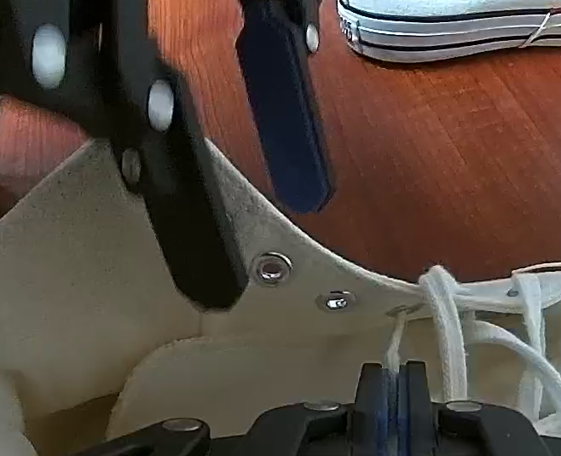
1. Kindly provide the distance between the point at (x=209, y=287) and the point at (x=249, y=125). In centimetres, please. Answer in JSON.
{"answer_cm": 20.5}
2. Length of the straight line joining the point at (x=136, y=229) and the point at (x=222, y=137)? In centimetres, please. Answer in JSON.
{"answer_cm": 18.8}
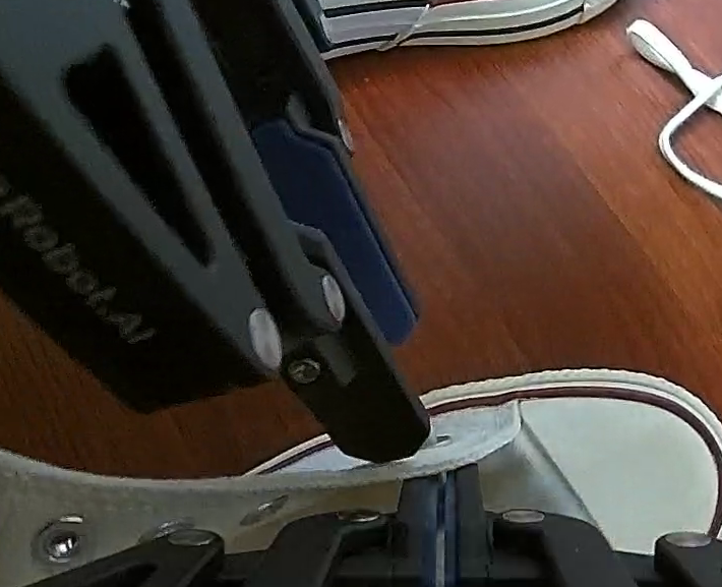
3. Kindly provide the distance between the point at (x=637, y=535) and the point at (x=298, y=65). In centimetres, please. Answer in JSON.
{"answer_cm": 13.0}
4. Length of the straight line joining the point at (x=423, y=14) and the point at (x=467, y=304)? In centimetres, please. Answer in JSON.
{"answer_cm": 10.8}
